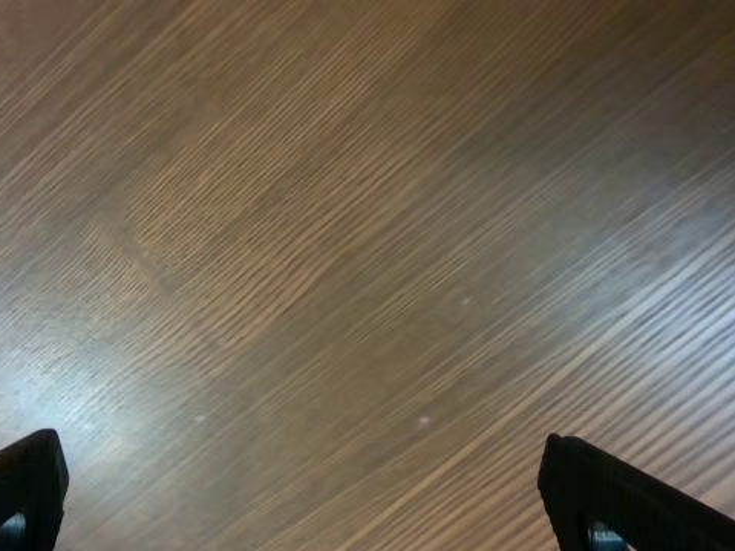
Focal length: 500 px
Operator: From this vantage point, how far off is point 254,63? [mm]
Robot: 237 mm
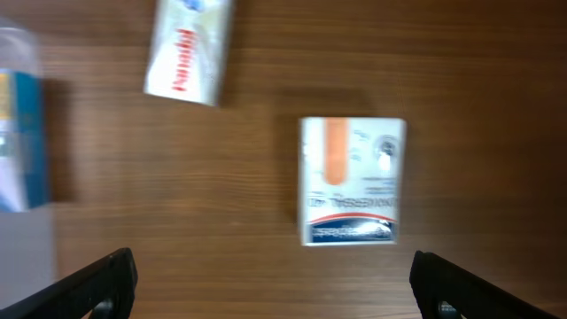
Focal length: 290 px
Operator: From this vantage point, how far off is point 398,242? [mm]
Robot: 285 mm
